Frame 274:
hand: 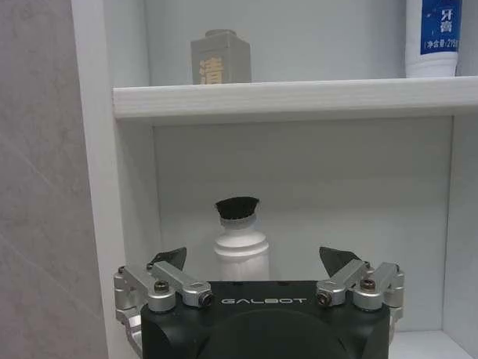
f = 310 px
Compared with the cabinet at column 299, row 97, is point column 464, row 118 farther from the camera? Yep
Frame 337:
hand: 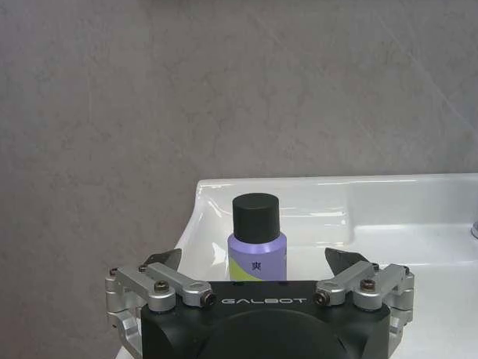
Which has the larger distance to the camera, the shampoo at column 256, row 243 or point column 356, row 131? Point column 356, row 131
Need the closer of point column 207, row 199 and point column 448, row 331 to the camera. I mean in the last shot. Point column 448, row 331
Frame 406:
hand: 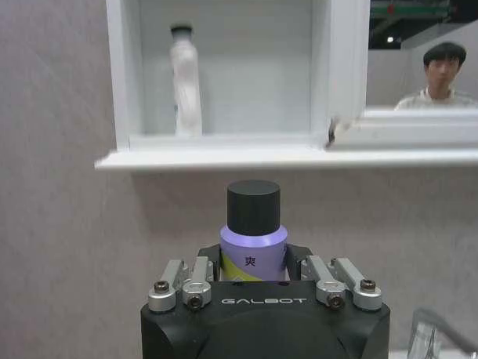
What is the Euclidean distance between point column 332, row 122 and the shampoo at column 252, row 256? Around 26 cm
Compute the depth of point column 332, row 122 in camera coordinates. Around 39 cm
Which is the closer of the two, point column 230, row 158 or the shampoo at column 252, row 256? The shampoo at column 252, row 256
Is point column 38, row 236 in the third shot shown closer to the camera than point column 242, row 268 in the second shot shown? Nope
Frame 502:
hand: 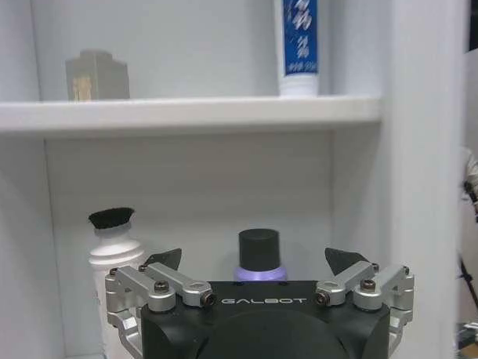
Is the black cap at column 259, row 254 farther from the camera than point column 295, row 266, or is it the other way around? Point column 295, row 266
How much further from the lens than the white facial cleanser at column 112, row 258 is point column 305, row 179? Around 8 cm
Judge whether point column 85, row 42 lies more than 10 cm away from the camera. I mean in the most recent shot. Yep
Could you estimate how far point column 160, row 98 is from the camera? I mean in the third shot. Around 49 cm
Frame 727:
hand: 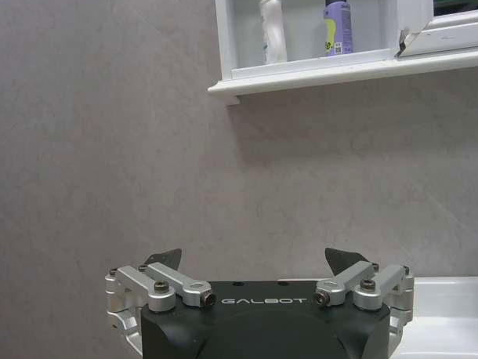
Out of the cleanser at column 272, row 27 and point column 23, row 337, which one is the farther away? Point column 23, row 337
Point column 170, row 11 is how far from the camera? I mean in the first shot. Around 26 cm
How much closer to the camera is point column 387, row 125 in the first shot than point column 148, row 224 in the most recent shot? 41 cm
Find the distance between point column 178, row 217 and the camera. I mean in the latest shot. Around 67 cm
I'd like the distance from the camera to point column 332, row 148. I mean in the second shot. Around 44 cm
